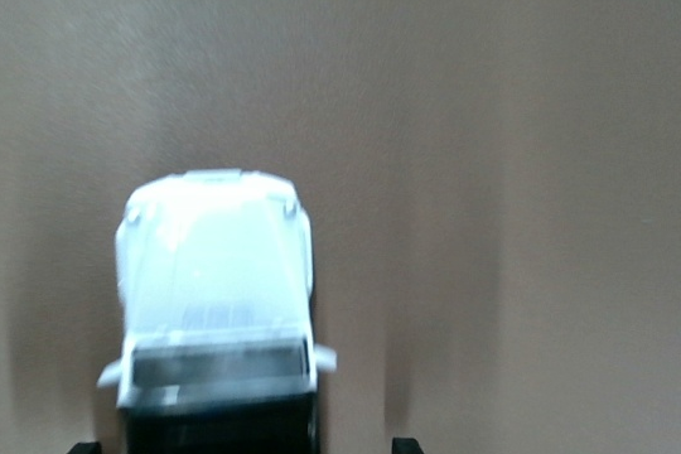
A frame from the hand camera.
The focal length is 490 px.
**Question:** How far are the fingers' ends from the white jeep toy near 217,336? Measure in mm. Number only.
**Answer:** 60

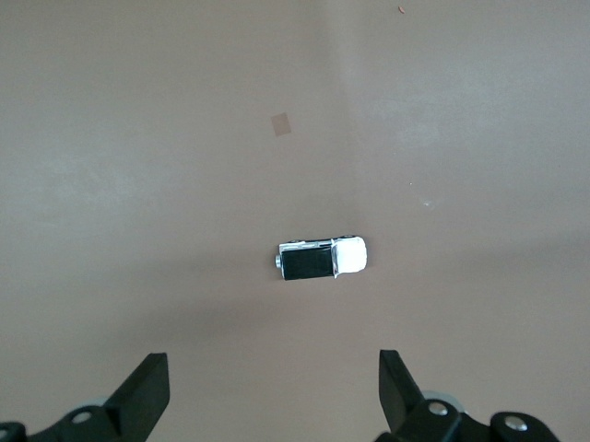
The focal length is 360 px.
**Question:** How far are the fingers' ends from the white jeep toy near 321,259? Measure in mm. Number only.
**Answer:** 344

